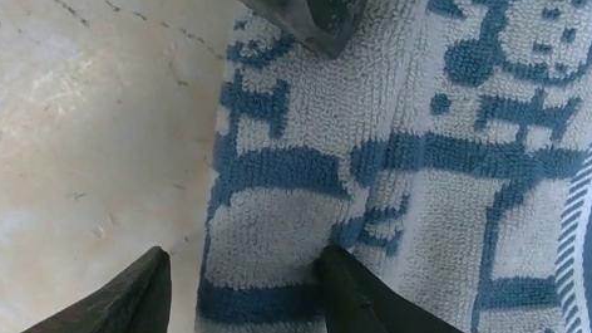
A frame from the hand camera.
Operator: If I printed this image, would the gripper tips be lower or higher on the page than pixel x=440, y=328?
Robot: In the image, the gripper tips appear higher than pixel x=440, y=328.
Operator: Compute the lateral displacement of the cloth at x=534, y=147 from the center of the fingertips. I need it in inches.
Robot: Probably 3.0 in to the right.
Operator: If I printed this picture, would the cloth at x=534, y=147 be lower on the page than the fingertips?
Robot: No.
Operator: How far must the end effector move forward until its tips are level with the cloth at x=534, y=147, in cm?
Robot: The cloth at x=534, y=147 is 1.9 cm ahead.
